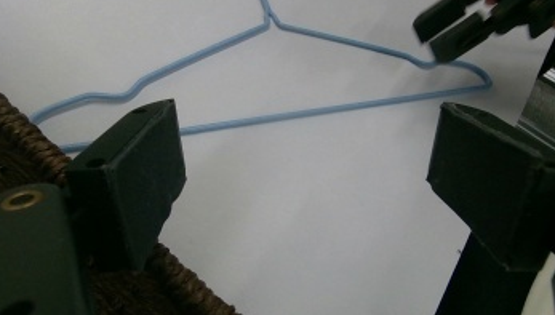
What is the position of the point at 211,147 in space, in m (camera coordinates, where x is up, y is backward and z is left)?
(0.007, -0.247, 0.046)

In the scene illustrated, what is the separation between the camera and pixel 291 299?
206 millimetres

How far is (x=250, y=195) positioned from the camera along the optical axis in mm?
234

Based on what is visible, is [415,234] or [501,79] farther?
[501,79]

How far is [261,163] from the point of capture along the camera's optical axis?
0.811 ft

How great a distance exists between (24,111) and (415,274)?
0.280 meters

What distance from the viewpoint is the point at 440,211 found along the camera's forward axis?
25.5 cm

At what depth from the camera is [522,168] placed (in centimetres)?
7.2

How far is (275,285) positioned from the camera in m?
0.208

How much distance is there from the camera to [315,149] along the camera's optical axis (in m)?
0.262

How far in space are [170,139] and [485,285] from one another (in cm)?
24.1

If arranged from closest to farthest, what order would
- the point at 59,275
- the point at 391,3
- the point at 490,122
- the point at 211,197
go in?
the point at 59,275 → the point at 490,122 → the point at 211,197 → the point at 391,3

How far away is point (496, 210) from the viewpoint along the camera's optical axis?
3.13 inches

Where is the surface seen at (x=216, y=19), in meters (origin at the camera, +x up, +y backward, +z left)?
(0.123, -0.310, 0.054)

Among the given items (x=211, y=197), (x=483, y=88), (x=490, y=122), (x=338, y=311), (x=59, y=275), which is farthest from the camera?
(x=483, y=88)

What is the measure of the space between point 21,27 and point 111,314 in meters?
0.226

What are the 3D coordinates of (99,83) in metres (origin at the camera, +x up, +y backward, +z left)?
(0.053, -0.255, 0.129)

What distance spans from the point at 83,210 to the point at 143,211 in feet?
0.043

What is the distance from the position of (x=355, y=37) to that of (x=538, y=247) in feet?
0.961

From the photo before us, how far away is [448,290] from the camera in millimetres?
227

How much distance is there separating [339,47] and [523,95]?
193mm

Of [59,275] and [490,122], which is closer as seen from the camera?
[59,275]

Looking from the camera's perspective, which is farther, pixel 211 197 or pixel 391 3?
pixel 391 3
